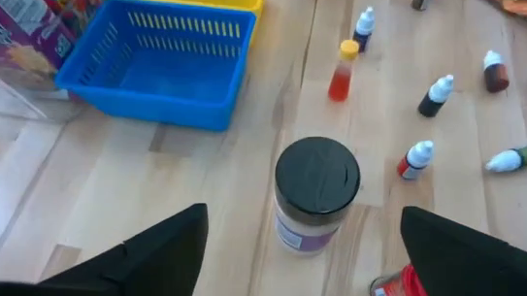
| the pink Raisin Bran box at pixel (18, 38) side relative to gripper (left/right) | Left |
| the pink Raisin Bran box forward distance from tips along the gripper's axis | 16.6 centimetres |
| the pink Raisin Bran box vertical offset from gripper line, end-effector frame | Up: 6.4 centimetres |
